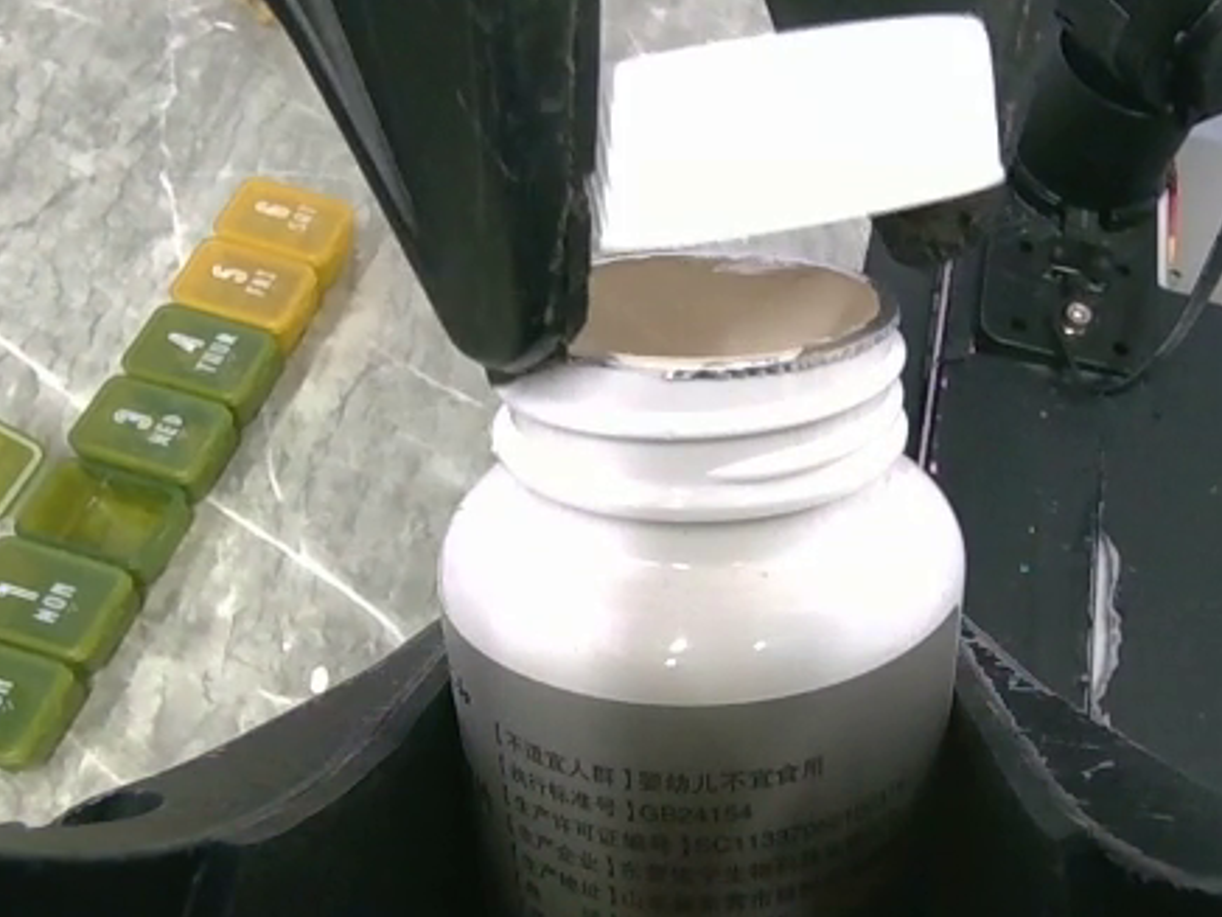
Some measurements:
- How much is the width of the container at (130, 466)? (Unit: cm) Round it.
- 3 centimetres
- Which is farther away in this picture, the marble desk at (46, 32) or the white cap at (797, 130)?
- The marble desk
- Based on this photo, what's the distance between the white cap at (797, 130) and the container at (130, 466)? (Unit: cm) Round it.
- 32 centimetres
- Say the depth of the white pill bottle at (704, 623). (Unit: cm) Round it.
- 8 centimetres
